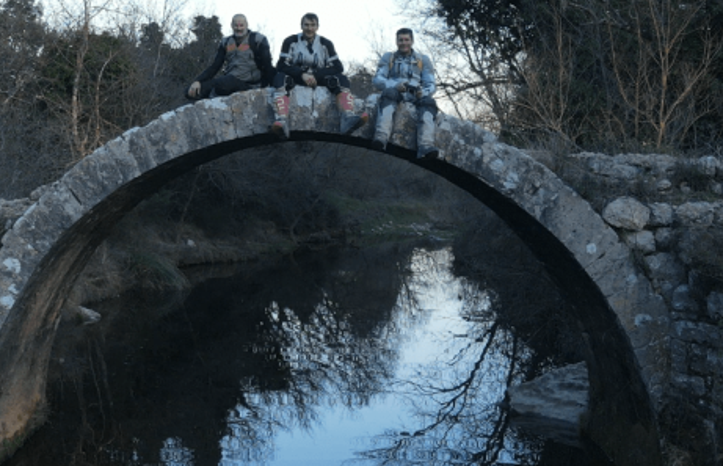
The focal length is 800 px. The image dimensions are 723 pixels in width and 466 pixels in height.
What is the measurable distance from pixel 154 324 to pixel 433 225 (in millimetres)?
19551

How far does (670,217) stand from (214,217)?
17118mm

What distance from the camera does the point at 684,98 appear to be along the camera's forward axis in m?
10.3

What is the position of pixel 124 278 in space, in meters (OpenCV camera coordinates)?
(-4.90, 0.94, 16.40)

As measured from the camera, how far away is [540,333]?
12589 millimetres

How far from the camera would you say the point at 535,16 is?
12.0 meters

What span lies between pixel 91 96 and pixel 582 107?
9590 millimetres

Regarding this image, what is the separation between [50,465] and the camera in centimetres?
746

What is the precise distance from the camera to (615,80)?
1074cm

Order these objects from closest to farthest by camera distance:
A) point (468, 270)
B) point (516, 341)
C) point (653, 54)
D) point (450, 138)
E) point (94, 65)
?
point (450, 138) < point (653, 54) < point (516, 341) < point (94, 65) < point (468, 270)

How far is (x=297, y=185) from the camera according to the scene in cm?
2437

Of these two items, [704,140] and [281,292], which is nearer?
[704,140]

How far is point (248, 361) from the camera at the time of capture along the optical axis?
1172cm

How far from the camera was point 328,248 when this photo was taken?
25.1 meters

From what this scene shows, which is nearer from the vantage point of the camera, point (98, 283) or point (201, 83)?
point (201, 83)

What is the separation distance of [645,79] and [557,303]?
336 centimetres

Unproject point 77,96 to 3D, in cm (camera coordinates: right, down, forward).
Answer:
(-555, -266, 1526)

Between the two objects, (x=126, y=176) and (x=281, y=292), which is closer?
(x=126, y=176)

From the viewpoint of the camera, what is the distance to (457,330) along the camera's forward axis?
550 inches

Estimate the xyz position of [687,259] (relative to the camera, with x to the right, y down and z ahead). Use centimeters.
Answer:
(243, 19, 613)

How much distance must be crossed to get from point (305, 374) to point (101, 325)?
4.33m

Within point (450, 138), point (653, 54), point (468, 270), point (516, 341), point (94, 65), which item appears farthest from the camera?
point (468, 270)

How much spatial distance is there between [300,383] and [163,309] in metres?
5.47
